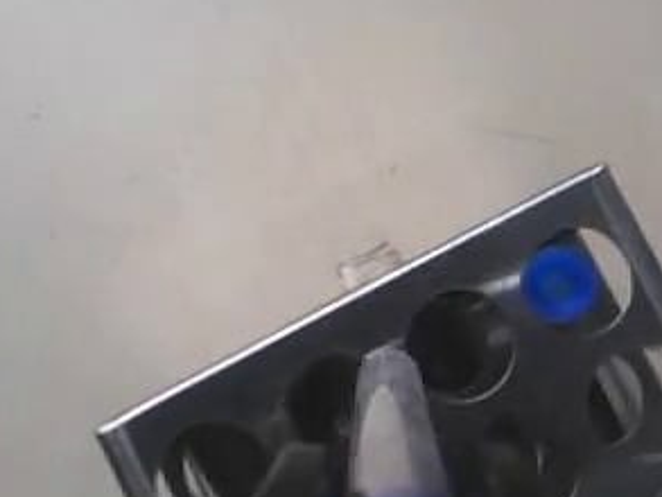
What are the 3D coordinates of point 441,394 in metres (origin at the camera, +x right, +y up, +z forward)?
(0.021, -0.028, 0.210)

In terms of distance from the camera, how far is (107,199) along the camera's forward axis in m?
0.303

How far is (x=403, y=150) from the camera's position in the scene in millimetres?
303

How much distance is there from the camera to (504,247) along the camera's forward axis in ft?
0.695

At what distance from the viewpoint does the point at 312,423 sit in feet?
0.692

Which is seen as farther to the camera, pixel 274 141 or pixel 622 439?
pixel 274 141

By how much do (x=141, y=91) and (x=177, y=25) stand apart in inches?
0.82

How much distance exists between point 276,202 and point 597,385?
0.119 m

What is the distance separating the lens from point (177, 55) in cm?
30.8

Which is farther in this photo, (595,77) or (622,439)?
(595,77)

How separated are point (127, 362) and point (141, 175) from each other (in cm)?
5.0

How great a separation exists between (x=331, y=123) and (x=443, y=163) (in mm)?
33

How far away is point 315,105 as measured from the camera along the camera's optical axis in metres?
0.306

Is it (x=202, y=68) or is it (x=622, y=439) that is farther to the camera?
(x=202, y=68)

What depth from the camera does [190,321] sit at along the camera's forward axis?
0.298 meters

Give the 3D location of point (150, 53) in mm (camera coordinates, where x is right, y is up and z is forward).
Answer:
(-49, 54, 308)

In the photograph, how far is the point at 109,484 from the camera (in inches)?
11.53

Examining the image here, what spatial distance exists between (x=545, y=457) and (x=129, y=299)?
5.21 inches

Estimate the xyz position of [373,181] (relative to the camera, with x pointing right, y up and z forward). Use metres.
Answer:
(0.012, 0.018, 0.302)

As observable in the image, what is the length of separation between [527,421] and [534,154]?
4.42 inches

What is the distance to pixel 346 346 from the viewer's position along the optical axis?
0.209 meters
